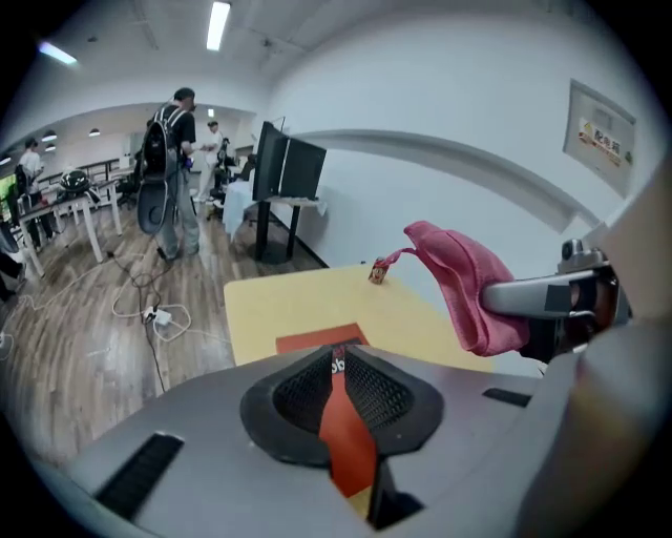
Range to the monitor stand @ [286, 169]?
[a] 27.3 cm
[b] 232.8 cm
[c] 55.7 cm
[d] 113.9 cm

[d] 113.9 cm

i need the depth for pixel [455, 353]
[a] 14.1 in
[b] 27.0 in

[a] 14.1 in

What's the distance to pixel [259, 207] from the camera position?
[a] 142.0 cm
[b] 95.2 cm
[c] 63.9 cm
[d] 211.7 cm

[a] 142.0 cm

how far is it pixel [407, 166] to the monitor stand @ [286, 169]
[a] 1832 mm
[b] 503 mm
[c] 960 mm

[c] 960 mm

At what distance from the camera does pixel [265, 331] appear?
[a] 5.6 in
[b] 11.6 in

[b] 11.6 in

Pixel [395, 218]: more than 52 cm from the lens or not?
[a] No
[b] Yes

[b] Yes

